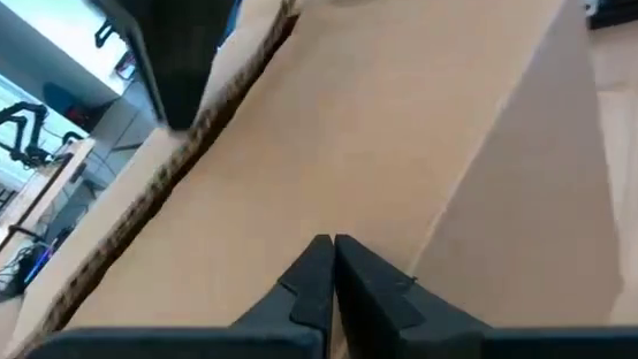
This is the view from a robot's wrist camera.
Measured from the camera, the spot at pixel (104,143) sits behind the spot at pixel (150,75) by 325.4 cm.
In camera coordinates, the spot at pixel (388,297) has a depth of 6.8 cm.
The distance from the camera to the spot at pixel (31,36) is 328.1 cm.
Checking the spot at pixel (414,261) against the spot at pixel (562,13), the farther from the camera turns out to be the spot at pixel (562,13).
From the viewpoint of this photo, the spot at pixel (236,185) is 15.4 cm away.
